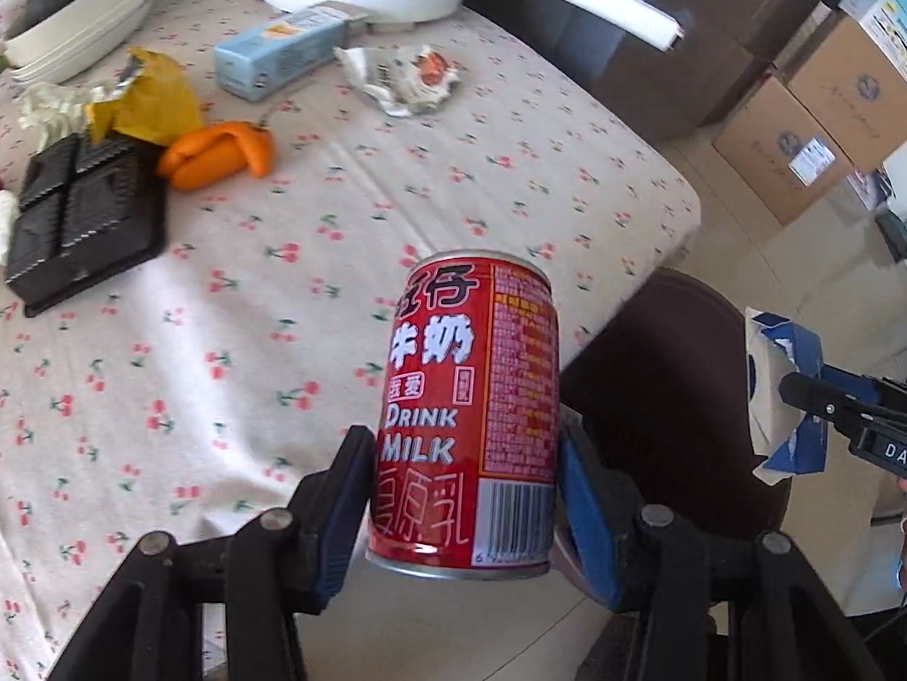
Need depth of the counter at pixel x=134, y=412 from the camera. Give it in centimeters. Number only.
15.8

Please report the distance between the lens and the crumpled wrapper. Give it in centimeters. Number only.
28.1

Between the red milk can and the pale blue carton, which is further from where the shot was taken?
pale blue carton

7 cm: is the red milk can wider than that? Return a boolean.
false

